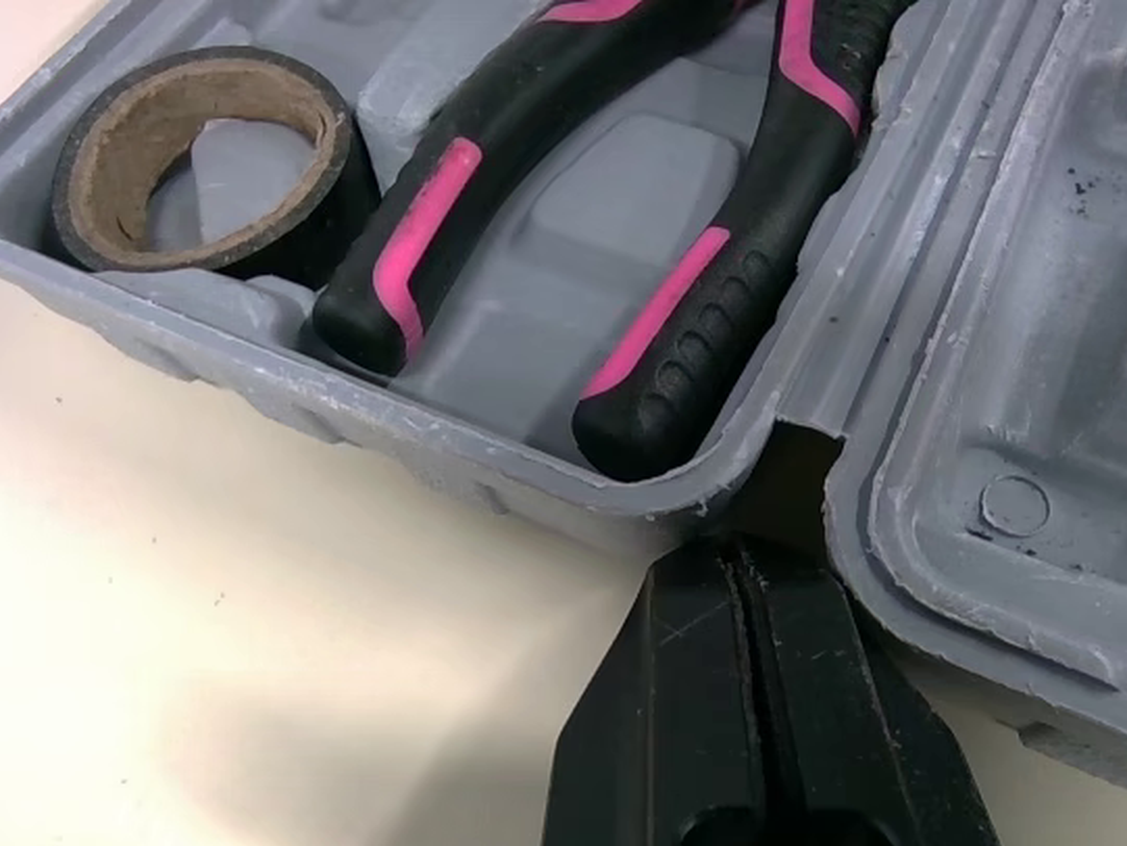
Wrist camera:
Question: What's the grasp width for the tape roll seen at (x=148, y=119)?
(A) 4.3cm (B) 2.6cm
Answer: A

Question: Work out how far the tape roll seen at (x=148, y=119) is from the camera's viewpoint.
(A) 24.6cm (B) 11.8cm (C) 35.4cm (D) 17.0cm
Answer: B

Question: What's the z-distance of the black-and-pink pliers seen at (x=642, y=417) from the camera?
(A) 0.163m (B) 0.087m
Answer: B

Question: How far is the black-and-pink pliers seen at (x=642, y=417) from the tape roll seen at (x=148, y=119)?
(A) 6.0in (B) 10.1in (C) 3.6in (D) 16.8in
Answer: C

